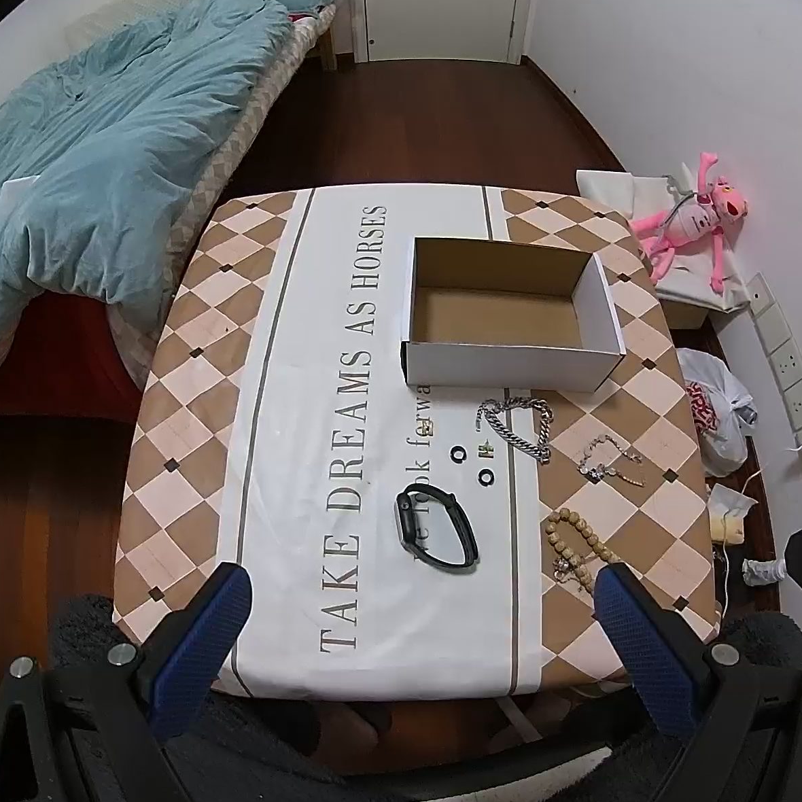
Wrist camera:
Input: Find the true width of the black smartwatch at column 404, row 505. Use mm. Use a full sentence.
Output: The true width of the black smartwatch at column 404, row 505 is 54 millimeters.
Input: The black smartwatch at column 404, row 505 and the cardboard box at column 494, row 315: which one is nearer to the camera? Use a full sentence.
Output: For the black smartwatch at column 404, row 505 versus the cardboard box at column 494, row 315, closer to the camera is the black smartwatch.
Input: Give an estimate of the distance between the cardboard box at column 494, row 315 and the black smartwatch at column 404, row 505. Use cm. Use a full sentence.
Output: The vector from the cardboard box at column 494, row 315 to the black smartwatch at column 404, row 505 has a length of 21.0 centimeters.
